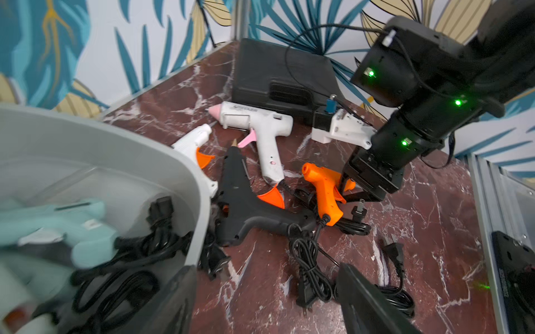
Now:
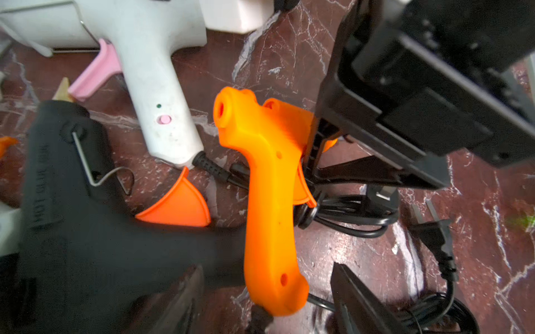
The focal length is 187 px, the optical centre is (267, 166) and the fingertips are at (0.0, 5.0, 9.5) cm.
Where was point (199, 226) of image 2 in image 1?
[281, 207]
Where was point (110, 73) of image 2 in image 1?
[251, 141]
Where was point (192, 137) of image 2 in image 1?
[282, 172]
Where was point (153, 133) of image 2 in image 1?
[268, 167]
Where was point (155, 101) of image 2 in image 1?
[270, 155]
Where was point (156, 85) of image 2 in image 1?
[271, 149]
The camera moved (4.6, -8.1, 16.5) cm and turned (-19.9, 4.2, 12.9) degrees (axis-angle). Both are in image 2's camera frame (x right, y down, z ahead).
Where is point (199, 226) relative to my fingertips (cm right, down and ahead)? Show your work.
In image 1: (281, 207)
Lens distortion: small
Without the rotation = (281, 207) rotated by (19.9, -4.2, -12.9) degrees = (269, 139)
Disparity in y = 139 − 226 = -87 px
Pixels from centre = 139 − 166 = -27 px
Depth = (focal length × move down − pixels from centre × move ahead) ÷ disparity = (187 × (-8.1) − (-27) × 16.5) ÷ (-87) = (-1514.7 − (-445.5)) ÷ (-87) = -1069.2 ÷ (-87) = 12.3 cm
Right of the camera ≈ -4.4 cm
Down from the camera ≈ 3.7 cm
From the fingertips = (right, down, depth) − fingertips = (-4.4, 3.7, 12.3) − (0.0, 5.0, 9.5) = (-4.4, -1.3, 2.8) cm
Between the fingers? no
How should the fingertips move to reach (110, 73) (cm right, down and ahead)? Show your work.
In image 1: (251, 141)
Lens distortion: small
Without the rotation = (251, 141) rotated by (19.9, -4.2, -12.9) degrees = (221, 75)
Disparity in x = 221 − 110 = 111 px
Pixels from centre = 221 − 267 = -46 px
Depth = (focal length × move right − pixels from centre × move ahead) ÷ disparity = (187 × 4.6 − (-46) × 16.5) ÷ 111 = (860.2 − (-759)) ÷ 111 = 1619.2 ÷ 111 = 14.6 cm
Right of the camera ≈ -12.2 cm
Down from the camera ≈ -6.8 cm
From the fingertips = (right, down, depth) − fingertips = (-12.2, -6.8, 14.6) − (0.0, 5.0, 9.5) = (-12.2, -11.8, 5.1) cm
Between the fingers? no
